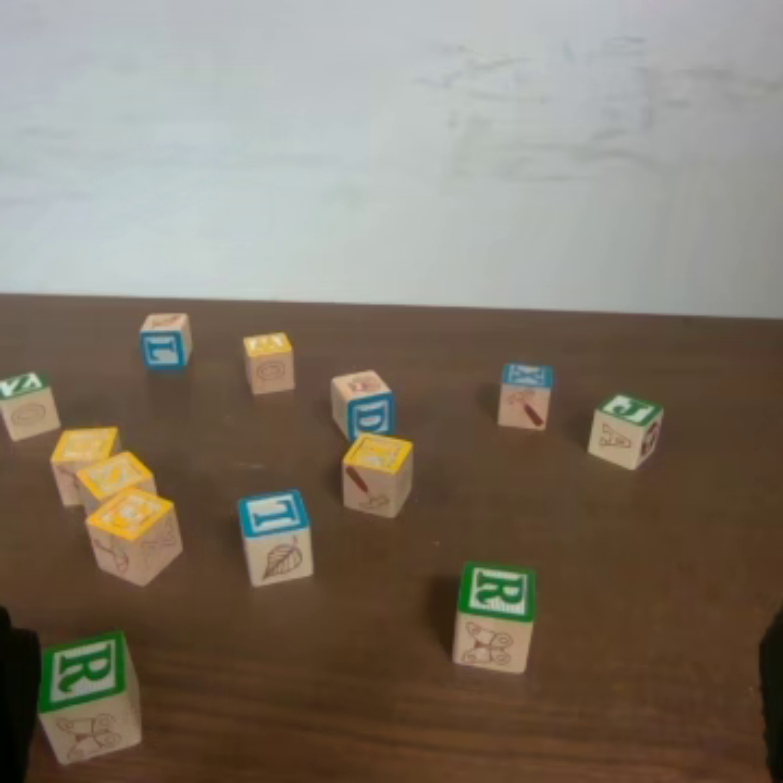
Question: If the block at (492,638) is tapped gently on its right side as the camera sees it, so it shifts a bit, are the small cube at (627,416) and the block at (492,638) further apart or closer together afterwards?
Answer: further apart

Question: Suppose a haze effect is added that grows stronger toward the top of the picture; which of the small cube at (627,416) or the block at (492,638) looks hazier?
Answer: the small cube

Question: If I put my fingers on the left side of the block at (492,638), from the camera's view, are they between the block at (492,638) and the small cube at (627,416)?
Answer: no

